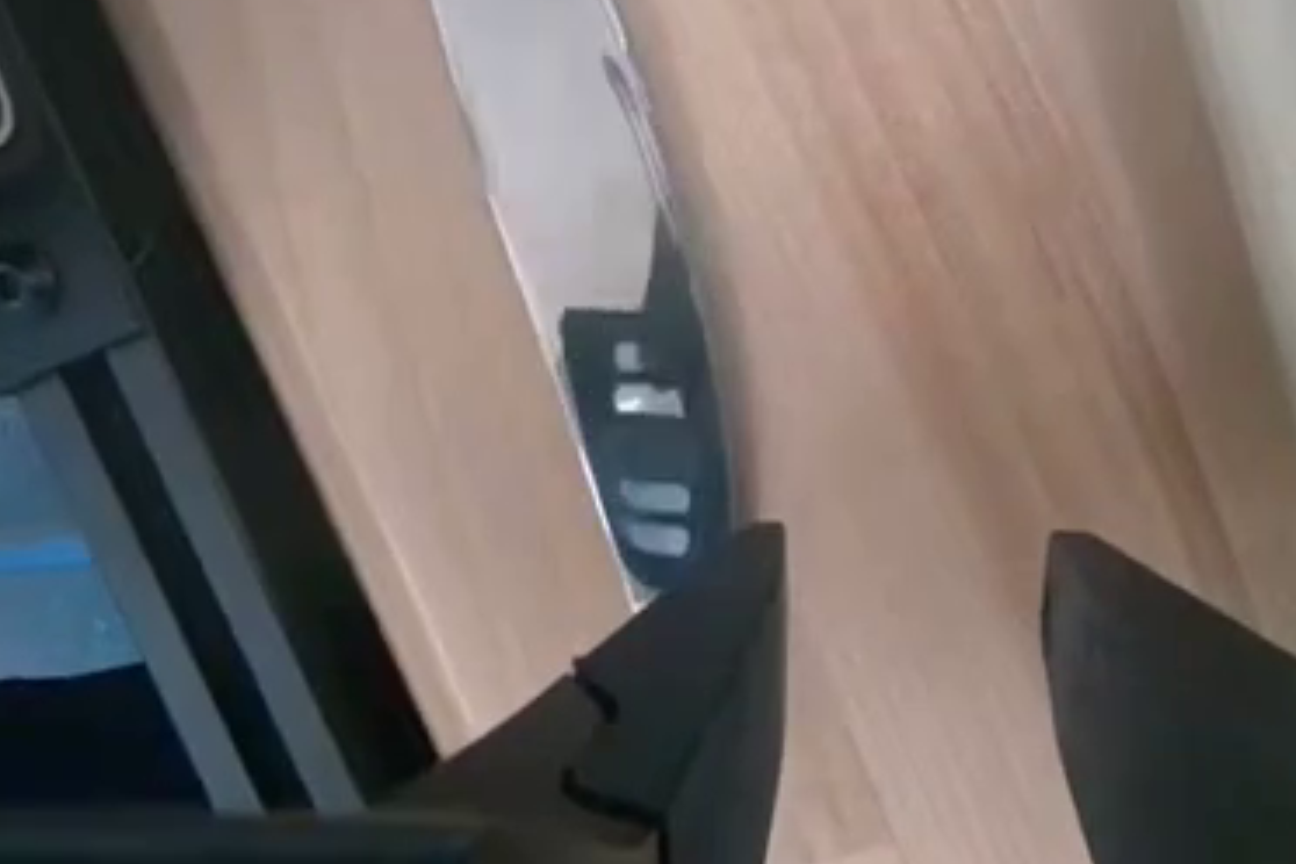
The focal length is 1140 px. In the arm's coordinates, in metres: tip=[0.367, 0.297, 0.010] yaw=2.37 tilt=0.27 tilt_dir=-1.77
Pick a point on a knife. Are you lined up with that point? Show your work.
Knife: pixel (559, 162)
Going straight down, the gripper lands at: (933, 559)
Offset right in the picture ≈ -0.040 m
Offset up in the picture ≈ 0.042 m
Picture right, in the arm's axes = (cos(yaw), sin(yaw)) = (cos(2.37), sin(2.37)) = (-0.717, 0.697)
Picture up, in the arm's axes = (-sin(yaw), cos(yaw)) = (-0.697, -0.717)
Move = offset right * picture right + offset up * picture up = -0.040 * (-0.717, 0.697) + 0.042 * (-0.697, -0.717) = (-0.001, -0.058) m
Goal = tip + move = (0.367, 0.297) + (-0.001, -0.058) = (0.366, 0.239) m
Distance to move = sqrt((-0.001)^2 + (-0.058)^2) = 0.058 m
Lined up (within 0.02 m)? 0.058 >= 0.02, so no
